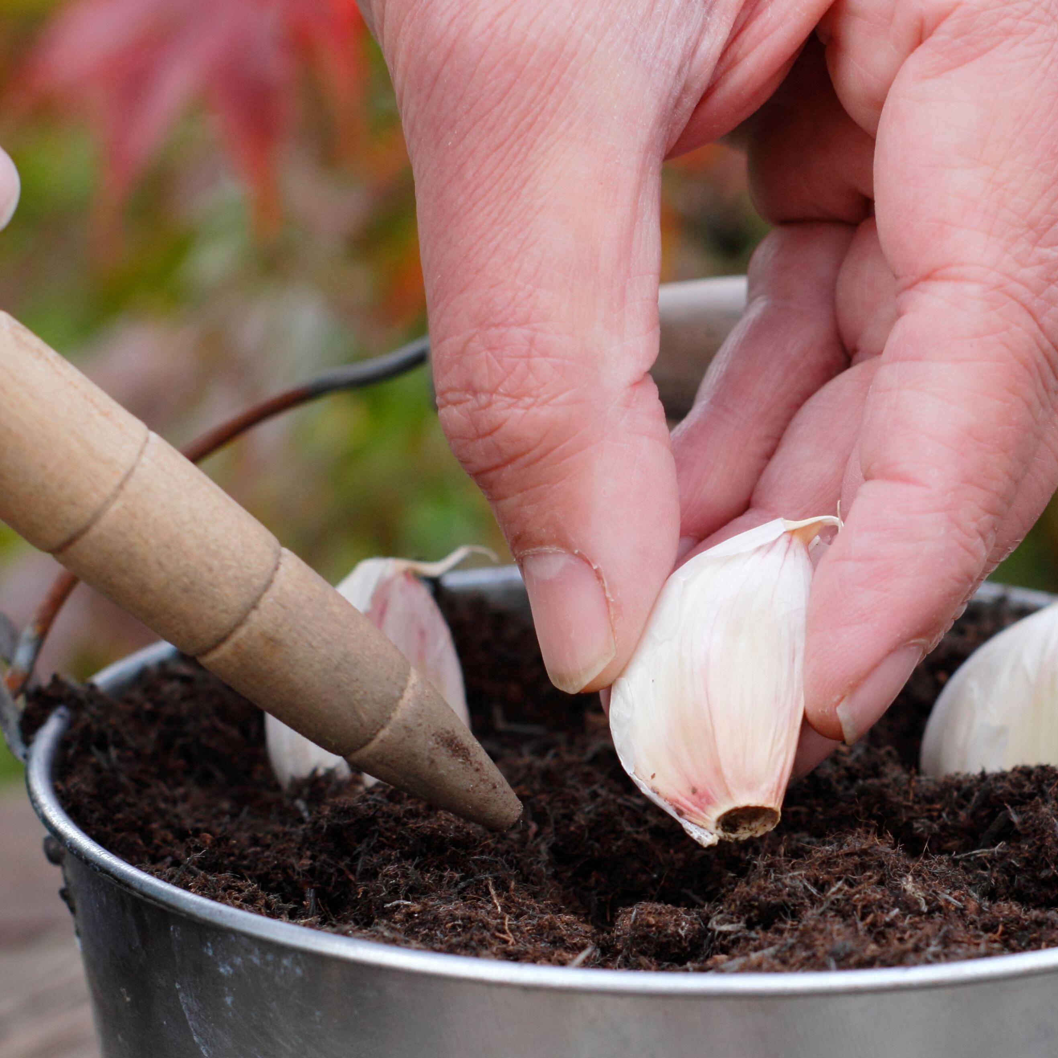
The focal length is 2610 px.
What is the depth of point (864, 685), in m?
0.277
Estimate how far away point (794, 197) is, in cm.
34.7
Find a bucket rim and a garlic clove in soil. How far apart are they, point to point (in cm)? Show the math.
Bucket rim: at (733, 986), depth ≈ 22.7 cm
Garlic clove in soil: at (722, 681), depth ≈ 27.2 cm
Offset in the image plane ≈ 2.7 cm
Depth offset = 27.2 - 22.7 = 4.5 cm
Total distance = √(offset in the image plane² + depth offset²) = √(2.7² + 4.5²) = 5.2 cm
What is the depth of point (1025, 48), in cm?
27.9
